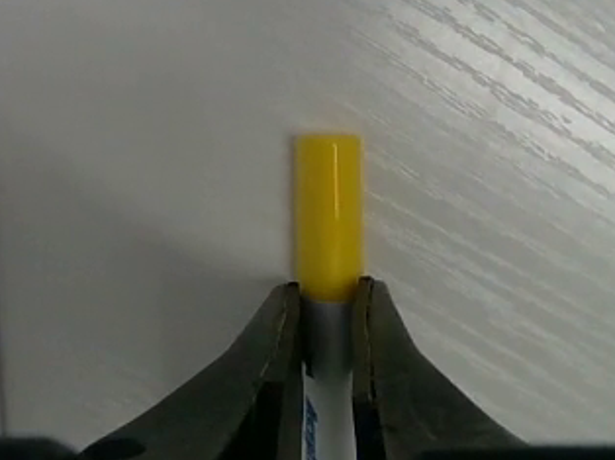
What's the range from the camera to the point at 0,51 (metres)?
I'd estimate 0.139 metres.
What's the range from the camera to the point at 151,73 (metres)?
I'd estimate 0.141 metres.
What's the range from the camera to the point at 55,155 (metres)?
I'd estimate 0.143 metres.
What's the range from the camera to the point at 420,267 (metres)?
I'd estimate 0.150 metres.
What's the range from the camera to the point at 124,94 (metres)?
I'd estimate 0.141 metres.
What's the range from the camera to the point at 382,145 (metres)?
I'd estimate 0.145 metres.
